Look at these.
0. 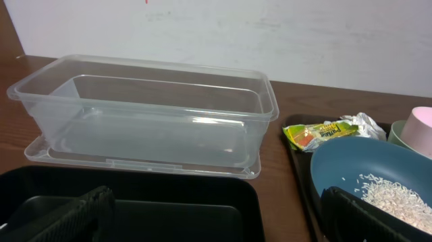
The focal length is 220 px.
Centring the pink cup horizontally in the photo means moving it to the left.
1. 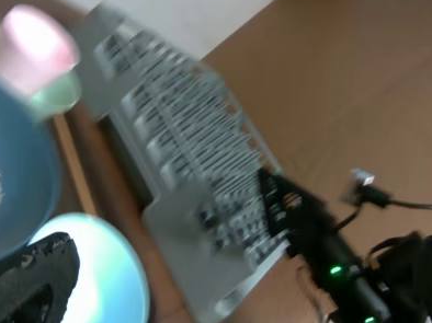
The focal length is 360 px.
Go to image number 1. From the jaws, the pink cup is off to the left as seen in the photo.
